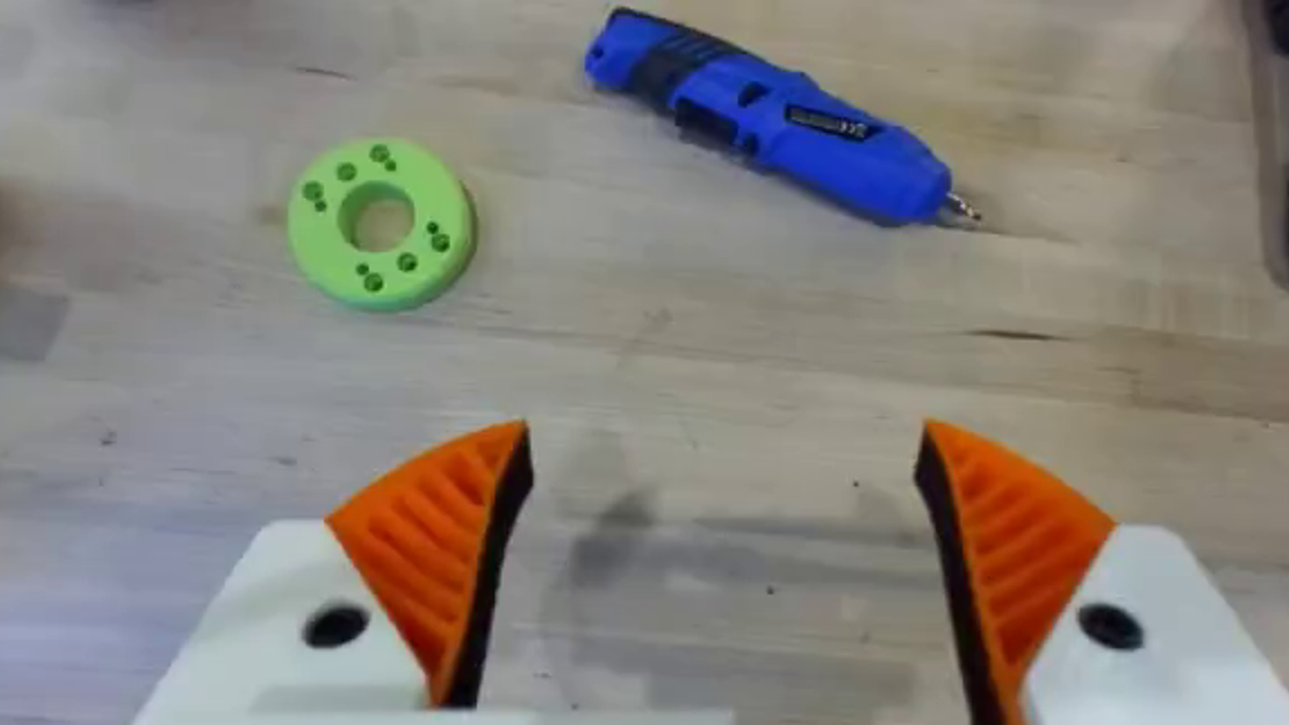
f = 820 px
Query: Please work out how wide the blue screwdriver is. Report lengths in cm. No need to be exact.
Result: 6 cm
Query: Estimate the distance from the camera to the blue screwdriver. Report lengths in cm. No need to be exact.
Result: 43 cm
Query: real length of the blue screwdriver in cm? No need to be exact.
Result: 24 cm
